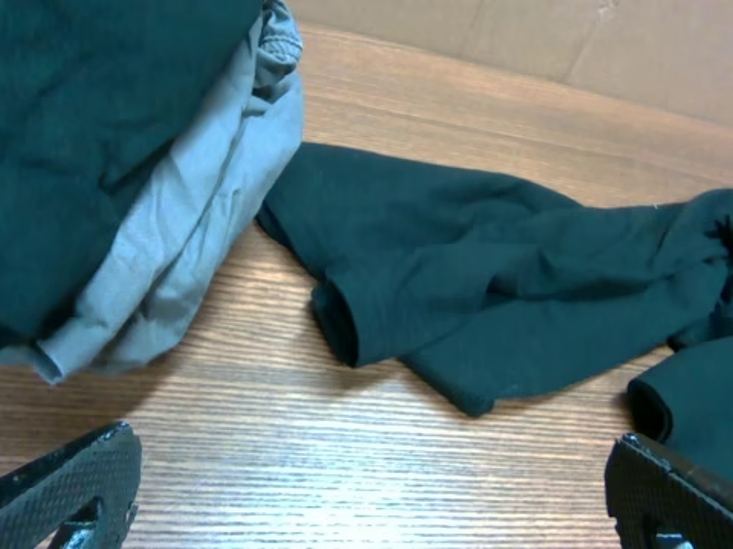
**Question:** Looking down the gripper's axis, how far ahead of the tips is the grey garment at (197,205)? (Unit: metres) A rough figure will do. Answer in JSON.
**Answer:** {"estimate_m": 0.11}

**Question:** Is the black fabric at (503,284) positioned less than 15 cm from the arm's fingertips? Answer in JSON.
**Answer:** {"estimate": false}

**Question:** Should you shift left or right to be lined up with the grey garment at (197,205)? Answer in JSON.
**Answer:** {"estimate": "left"}

